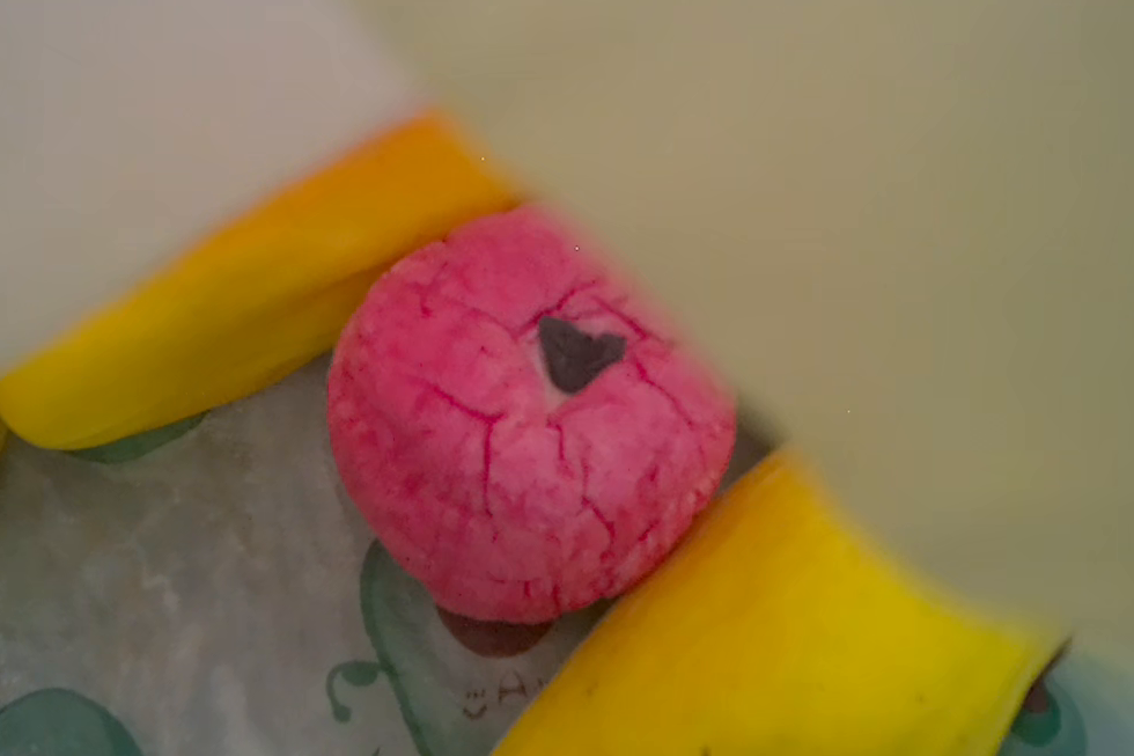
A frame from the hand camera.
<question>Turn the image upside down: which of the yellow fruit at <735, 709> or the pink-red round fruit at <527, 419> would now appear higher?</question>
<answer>the yellow fruit</answer>
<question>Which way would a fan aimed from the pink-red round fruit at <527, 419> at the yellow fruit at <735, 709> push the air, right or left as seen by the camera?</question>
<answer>right</answer>
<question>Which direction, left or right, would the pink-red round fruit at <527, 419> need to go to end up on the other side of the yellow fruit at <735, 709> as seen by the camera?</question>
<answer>right</answer>
